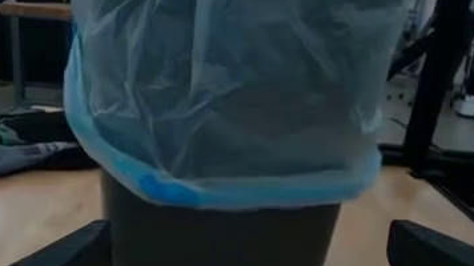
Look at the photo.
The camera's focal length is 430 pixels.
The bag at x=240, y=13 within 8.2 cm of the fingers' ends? nope
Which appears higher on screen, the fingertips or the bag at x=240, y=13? the bag at x=240, y=13
